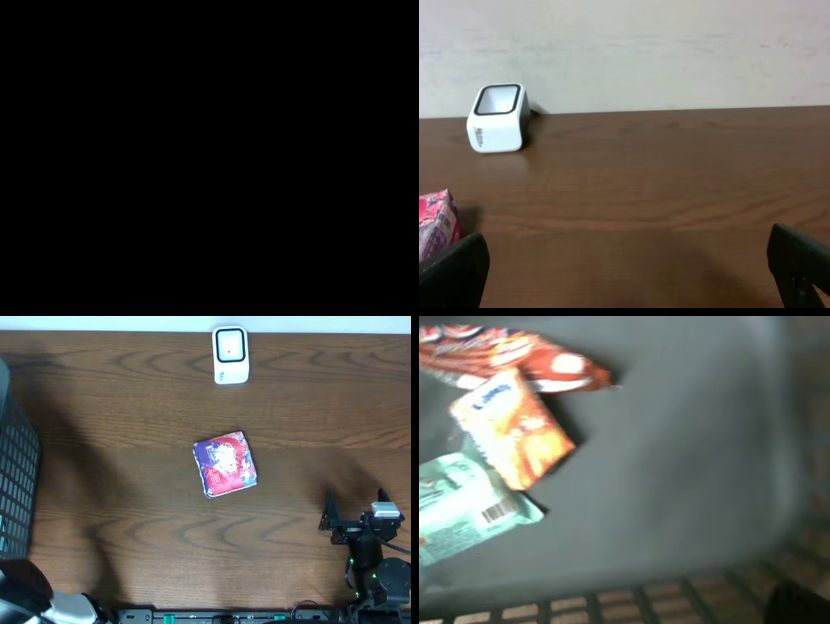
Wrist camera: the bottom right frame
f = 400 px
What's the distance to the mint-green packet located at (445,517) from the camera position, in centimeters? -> roughly 26.8 cm
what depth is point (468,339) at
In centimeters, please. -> roughly 27.3 cm
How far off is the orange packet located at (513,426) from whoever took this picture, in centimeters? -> roughly 25.7 cm
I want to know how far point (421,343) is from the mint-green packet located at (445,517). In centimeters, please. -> roughly 12.2 cm
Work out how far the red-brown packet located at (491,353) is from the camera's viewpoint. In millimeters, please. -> roughly 284 mm
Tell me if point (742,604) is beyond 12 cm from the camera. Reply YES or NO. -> YES
